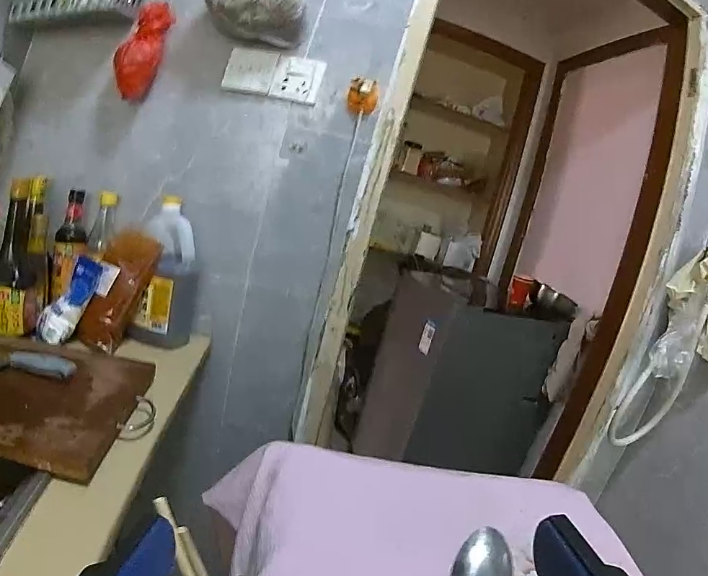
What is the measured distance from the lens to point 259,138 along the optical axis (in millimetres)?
754

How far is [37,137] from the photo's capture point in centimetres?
68.4

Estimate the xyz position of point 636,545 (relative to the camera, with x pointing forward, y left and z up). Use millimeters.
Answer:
(804, -721, -591)

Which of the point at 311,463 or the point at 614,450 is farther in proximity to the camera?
the point at 614,450

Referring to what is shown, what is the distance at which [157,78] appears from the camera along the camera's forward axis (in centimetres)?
70.2

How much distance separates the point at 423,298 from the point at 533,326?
368 mm

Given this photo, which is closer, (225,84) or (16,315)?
(16,315)

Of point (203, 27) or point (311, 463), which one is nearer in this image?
point (311, 463)

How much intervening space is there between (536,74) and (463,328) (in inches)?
60.89

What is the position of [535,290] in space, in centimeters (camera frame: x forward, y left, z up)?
(143.1, -61.2, 1.2)

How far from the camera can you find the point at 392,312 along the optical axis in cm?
167.2

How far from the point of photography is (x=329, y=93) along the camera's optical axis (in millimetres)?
753

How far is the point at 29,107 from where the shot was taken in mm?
668

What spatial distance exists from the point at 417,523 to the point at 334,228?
533mm

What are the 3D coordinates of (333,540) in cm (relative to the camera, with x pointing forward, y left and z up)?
(37.5, 2.0, -23.9)

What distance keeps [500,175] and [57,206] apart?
6.245 feet

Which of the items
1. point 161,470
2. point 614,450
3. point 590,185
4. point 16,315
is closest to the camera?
point 16,315

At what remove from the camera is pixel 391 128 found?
31.17 inches

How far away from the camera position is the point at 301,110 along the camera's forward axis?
2.471 ft

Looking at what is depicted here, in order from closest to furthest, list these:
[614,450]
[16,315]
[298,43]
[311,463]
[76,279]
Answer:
1. [311,463]
2. [16,315]
3. [76,279]
4. [298,43]
5. [614,450]

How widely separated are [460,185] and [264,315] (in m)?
1.59

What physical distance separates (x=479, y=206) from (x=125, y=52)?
187.2 cm

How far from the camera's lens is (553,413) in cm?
135.5
